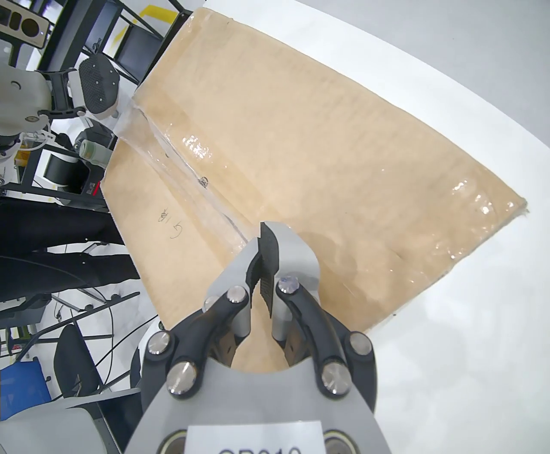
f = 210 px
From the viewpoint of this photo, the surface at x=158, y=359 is 6.1 centimeters away.
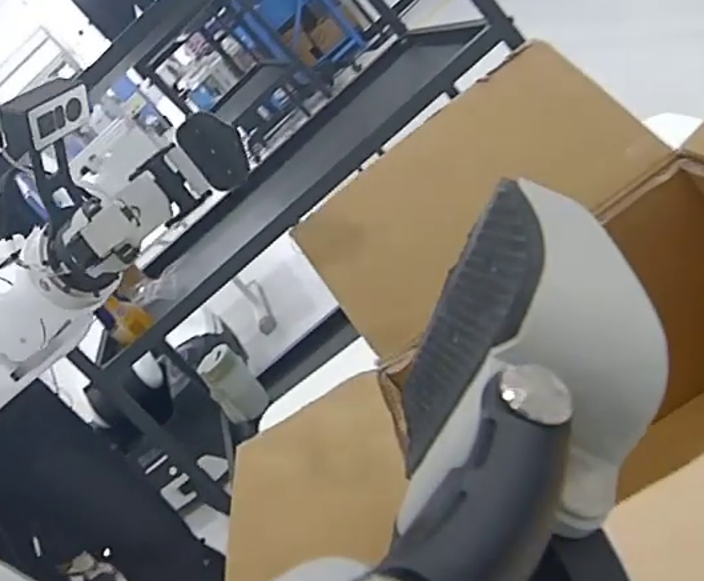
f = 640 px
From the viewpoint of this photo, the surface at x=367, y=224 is 48.3 centimeters away.
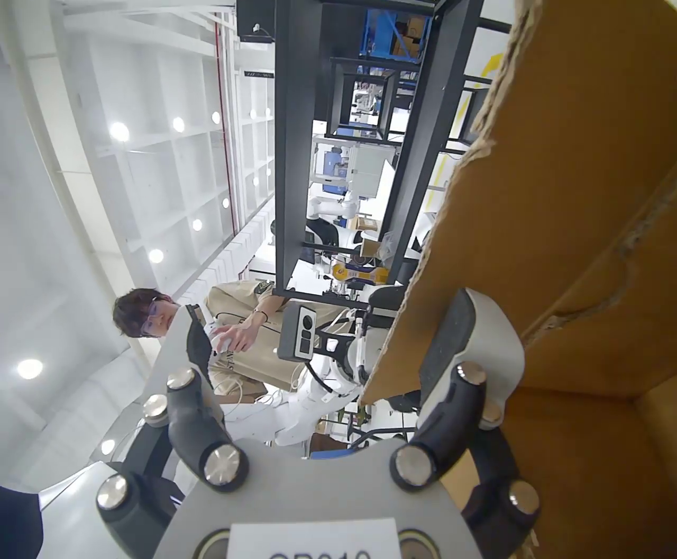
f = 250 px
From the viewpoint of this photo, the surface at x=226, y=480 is 5.2 centimeters away.
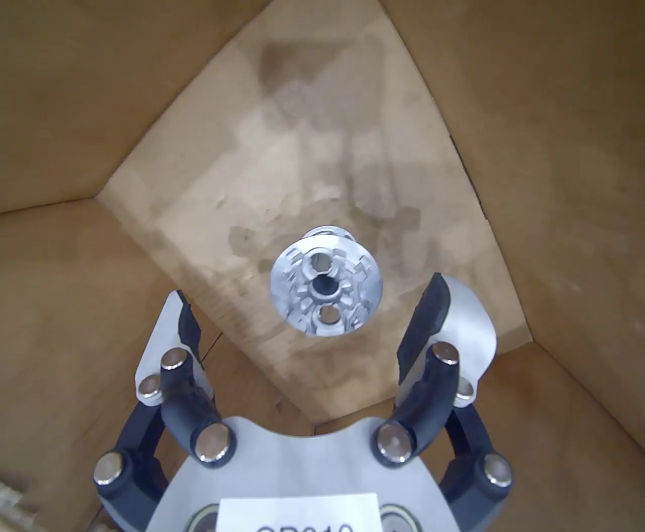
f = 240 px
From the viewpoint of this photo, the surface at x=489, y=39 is 7.0 centimeters away.
